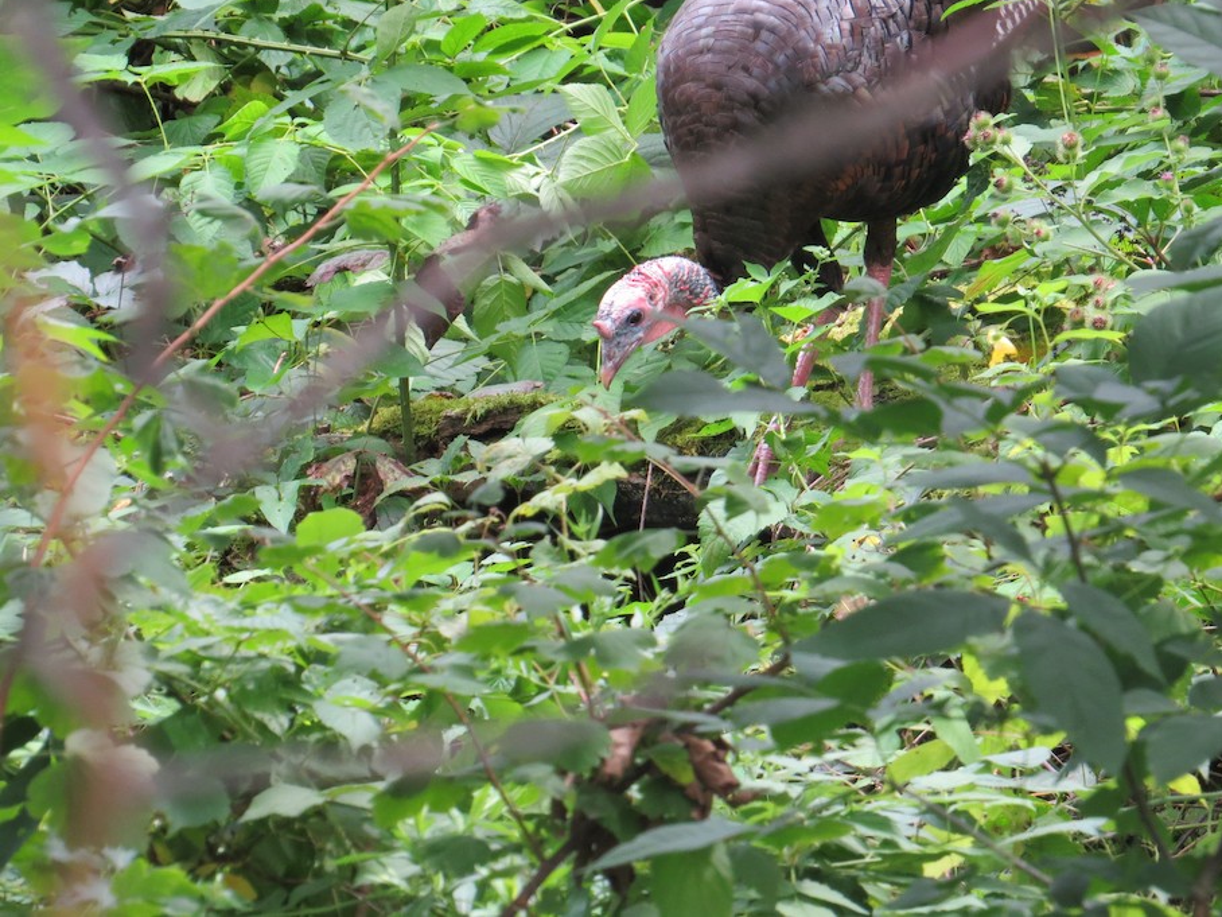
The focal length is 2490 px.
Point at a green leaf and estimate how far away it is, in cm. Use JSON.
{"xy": [910, 625], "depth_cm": 126.9}
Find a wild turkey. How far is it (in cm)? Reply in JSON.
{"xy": [817, 58], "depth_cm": 268.7}
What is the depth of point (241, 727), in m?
1.454
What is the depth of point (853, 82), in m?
2.716
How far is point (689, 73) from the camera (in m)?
2.687
